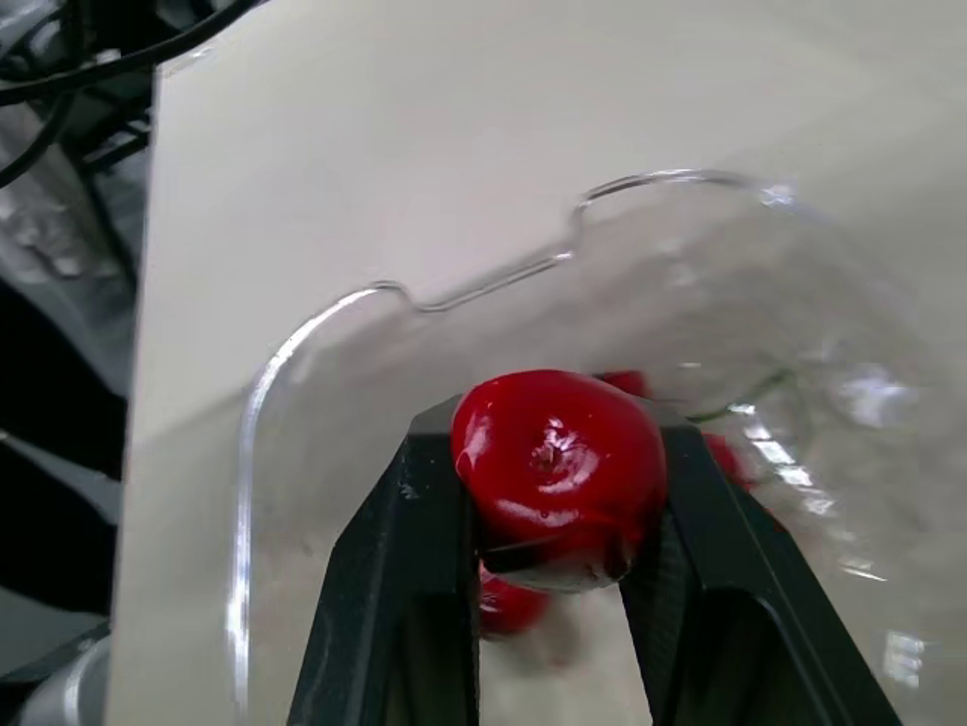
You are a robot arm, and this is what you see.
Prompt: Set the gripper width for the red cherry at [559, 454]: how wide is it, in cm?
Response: 2.3

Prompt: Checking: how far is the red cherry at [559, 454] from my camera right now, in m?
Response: 0.066

